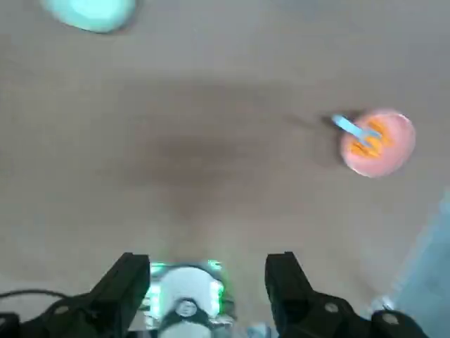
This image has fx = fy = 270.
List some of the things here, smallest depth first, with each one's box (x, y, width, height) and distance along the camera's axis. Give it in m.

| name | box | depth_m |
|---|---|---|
| light blue fork | [332, 115, 49, 32] | 0.504 |
| pink bowl | [340, 108, 76, 69] | 0.539 |
| orange food piece | [349, 118, 45, 40] | 0.566 |

